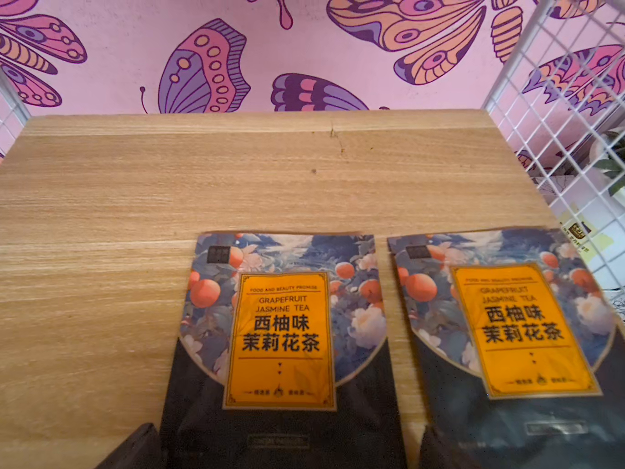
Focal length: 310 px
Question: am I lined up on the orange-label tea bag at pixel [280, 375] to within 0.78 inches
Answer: Yes

